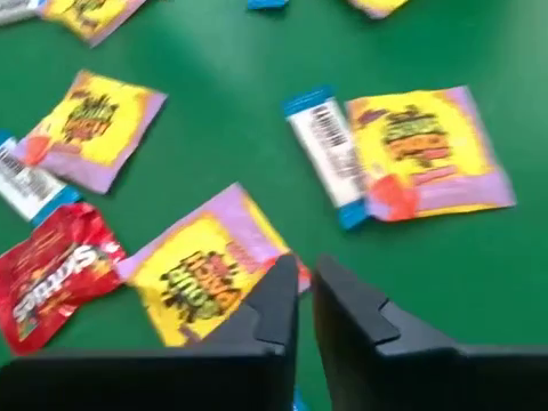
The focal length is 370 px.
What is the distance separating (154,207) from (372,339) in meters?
0.194

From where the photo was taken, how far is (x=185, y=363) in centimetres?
3.5

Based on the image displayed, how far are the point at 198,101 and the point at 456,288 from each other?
0.652 ft

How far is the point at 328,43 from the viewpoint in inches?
10.34

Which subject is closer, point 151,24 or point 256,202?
point 256,202

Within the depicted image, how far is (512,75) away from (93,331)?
11.41 inches

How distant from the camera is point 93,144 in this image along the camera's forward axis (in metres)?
0.252

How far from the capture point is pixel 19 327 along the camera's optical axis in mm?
204

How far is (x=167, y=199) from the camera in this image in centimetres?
23.1

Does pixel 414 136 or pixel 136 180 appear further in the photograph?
pixel 136 180

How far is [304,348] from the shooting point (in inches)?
7.19

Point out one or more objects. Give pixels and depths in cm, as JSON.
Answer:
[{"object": "red packet", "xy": [50, 274], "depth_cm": 20.8}, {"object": "white-and-blue bar", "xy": [325, 154], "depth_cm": 21.7}, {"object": "yellow packet", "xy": [204, 266], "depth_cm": 19.8}]

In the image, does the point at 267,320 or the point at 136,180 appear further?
the point at 136,180

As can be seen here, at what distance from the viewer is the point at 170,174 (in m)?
0.239

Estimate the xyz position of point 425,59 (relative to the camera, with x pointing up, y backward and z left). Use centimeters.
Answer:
(9.6, -24.4, -9.9)

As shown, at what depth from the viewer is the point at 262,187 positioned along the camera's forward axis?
0.735 feet

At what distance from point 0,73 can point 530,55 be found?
398 millimetres

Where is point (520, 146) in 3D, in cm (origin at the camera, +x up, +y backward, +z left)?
(3.3, -20.9, -13.9)
